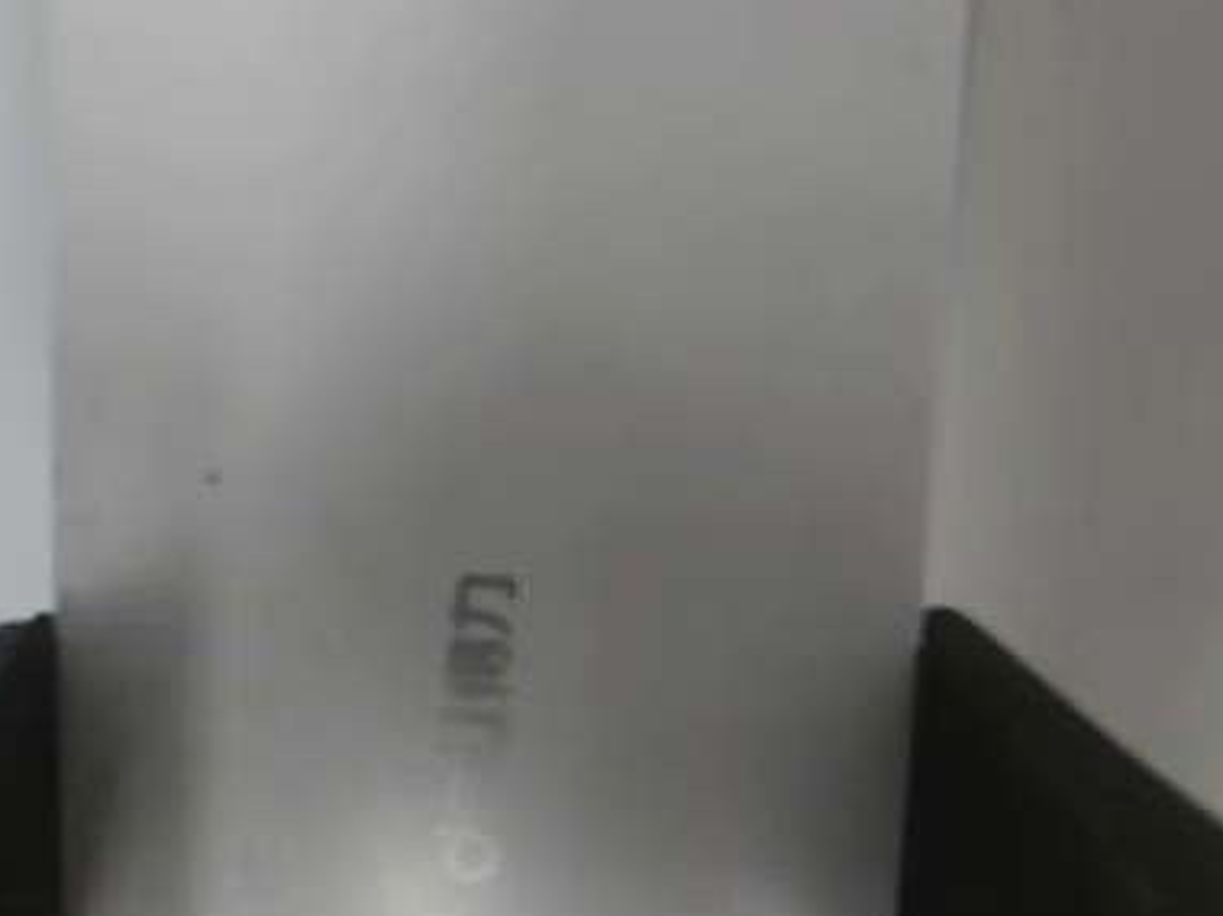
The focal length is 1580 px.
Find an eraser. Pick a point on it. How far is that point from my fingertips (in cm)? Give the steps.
Where the fingertips would meet: at (473, 722), depth ≈ 12.1 cm
Eraser: at (501, 485), depth ≈ 11.3 cm
Ahead = object depth − fingertip depth = 11.3 − 12.1 = -0.8 cm
Right of the fingertips ≈ 0.2 cm
Down from the fingertips ≈ -1.9 cm
Total distance = √(ahead² + right² + down²) = √((-0.8)² + 0.2² + (-1.9)²) = 2.1 cm
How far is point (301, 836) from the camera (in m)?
0.117
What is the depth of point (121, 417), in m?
0.114
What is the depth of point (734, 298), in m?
0.111
